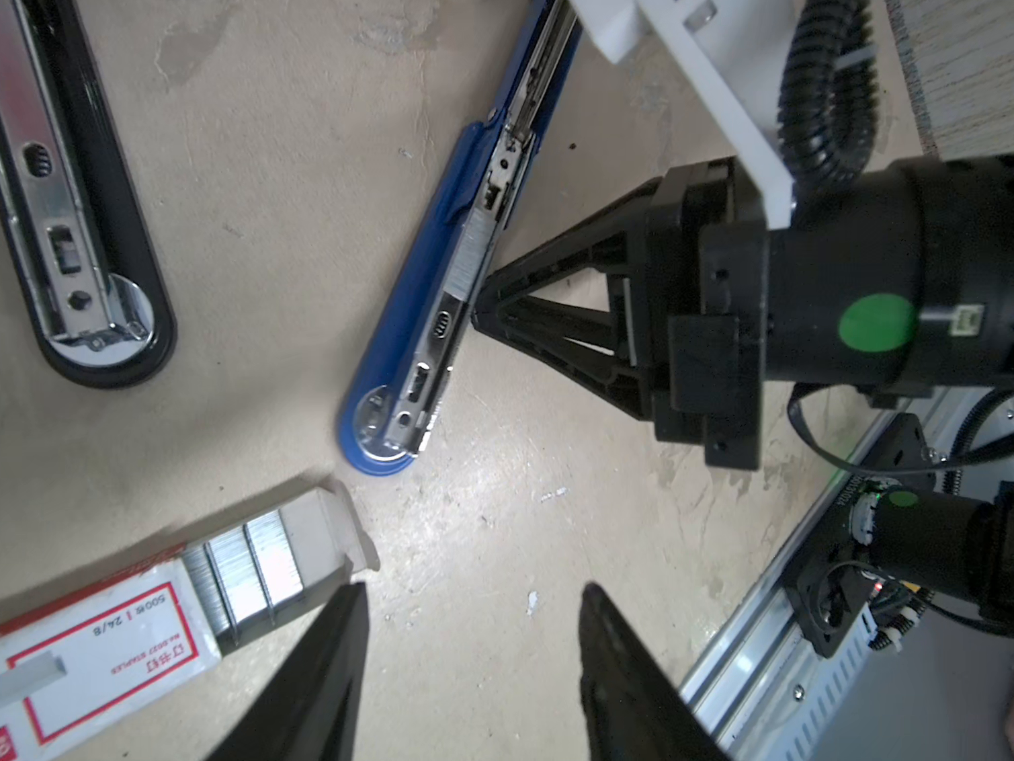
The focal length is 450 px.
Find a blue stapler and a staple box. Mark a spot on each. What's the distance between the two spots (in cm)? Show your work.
Blue stapler: pixel (402, 312), depth: about 19.1 cm
Staple box: pixel (59, 659), depth: about 13.7 cm
Offset across the image: about 14.1 cm
Depth offset = 19.1 - 13.7 = 5.4 cm
Total distance = sqrt(offset across the image^2 + depth offset^2) = sqrt(14.1^2 + 5.4^2) = 15.1 cm
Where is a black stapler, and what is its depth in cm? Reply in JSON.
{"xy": [52, 171], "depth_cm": 12.5}
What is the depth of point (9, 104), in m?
0.121
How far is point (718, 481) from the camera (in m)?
0.282
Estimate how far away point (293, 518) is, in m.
0.175
